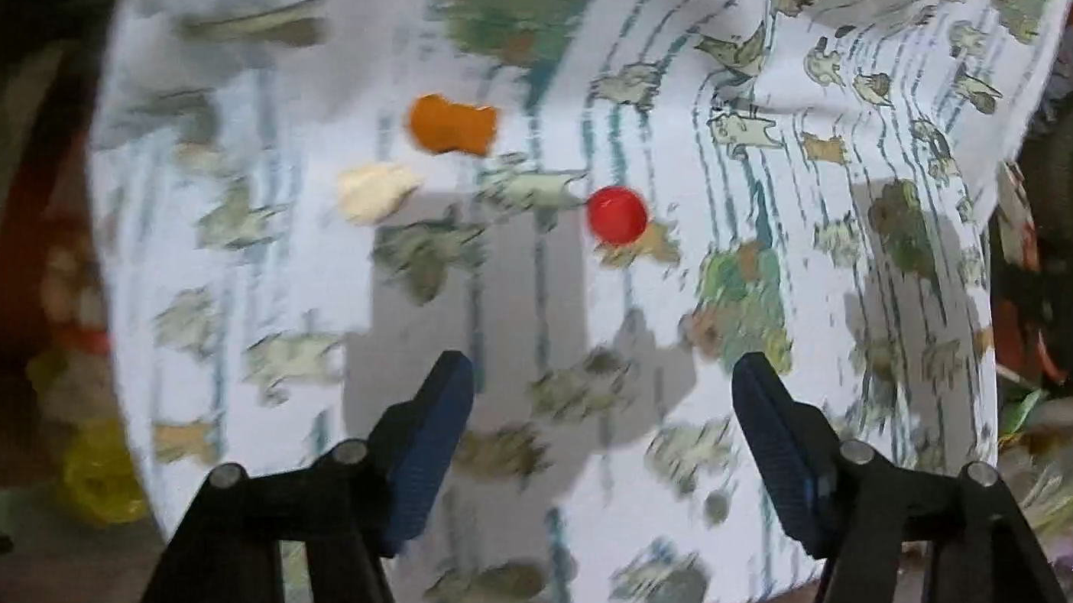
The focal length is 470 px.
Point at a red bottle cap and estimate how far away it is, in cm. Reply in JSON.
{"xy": [617, 215], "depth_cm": 22.8}
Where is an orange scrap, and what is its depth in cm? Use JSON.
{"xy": [443, 126], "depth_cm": 21.1}
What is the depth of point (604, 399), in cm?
19.9
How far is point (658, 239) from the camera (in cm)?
23.3
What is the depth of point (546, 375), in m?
0.197
